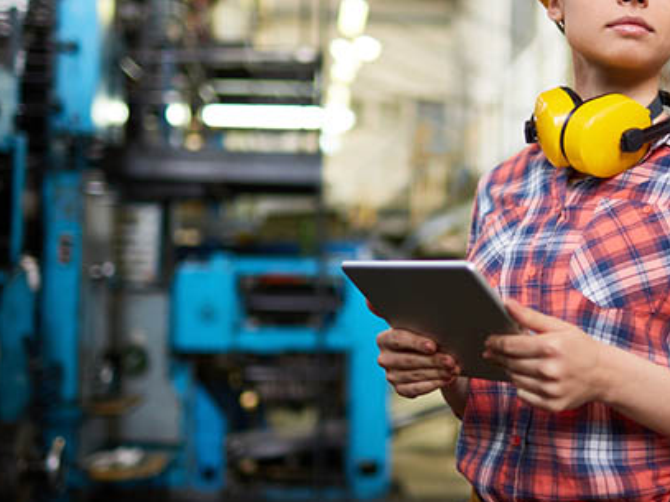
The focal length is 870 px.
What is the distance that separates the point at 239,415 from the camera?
721 cm

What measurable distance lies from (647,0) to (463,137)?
1418cm

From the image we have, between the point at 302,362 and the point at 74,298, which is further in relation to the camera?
the point at 302,362

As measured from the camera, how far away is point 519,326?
3.44 ft

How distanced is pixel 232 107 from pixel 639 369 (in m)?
7.15

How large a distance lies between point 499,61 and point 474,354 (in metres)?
12.9

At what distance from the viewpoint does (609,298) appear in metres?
1.20

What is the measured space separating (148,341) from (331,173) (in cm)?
1259

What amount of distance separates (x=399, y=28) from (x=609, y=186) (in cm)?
1862

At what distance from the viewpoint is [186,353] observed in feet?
21.7

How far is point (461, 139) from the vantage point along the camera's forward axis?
15320mm

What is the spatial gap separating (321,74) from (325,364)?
2.21 metres

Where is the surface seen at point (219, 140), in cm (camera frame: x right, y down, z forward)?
(-130, -127, 1024)

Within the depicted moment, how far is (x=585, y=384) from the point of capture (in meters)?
1.02

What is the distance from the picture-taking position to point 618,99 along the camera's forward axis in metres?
1.25

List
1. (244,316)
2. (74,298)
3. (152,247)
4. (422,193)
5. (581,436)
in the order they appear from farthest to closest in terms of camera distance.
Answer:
(422,193), (152,247), (244,316), (74,298), (581,436)

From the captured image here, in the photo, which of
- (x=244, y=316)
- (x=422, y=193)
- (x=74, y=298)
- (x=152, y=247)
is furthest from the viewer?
(x=422, y=193)

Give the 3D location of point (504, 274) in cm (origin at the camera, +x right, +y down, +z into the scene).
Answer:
(27, 4, 135)

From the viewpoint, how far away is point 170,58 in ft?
21.6

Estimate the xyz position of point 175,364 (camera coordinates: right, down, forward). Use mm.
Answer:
(-1156, 831, 6645)

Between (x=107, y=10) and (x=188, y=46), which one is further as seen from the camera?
(x=188, y=46)

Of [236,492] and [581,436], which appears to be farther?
[236,492]

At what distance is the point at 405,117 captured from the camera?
19083 millimetres
